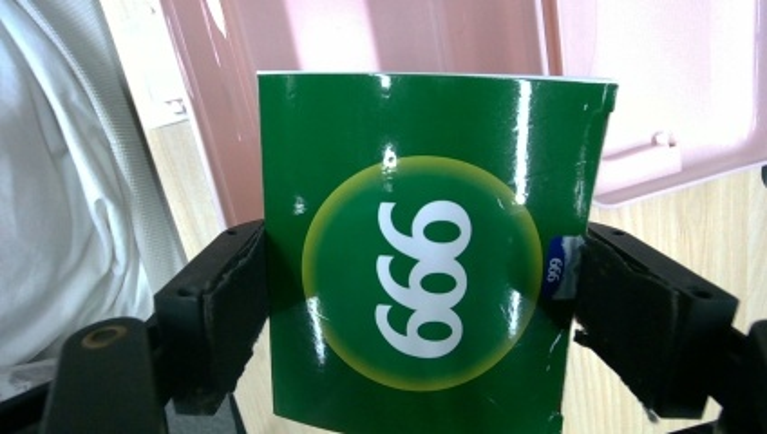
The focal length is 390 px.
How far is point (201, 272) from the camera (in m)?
0.072
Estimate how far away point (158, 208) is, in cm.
34.4
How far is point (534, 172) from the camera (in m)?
0.080
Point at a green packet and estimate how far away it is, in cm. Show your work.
Location: (429, 169)
Edges: (268, 251), (559, 255)
Apparent size = sqrt((559 - 268)**2 + (255 - 251)**2) = 291 px
Actual size ~ 6.4 cm
Depth = focal length * actual size / apparent size = 390 * 6.4 / 291 = 8.6 cm
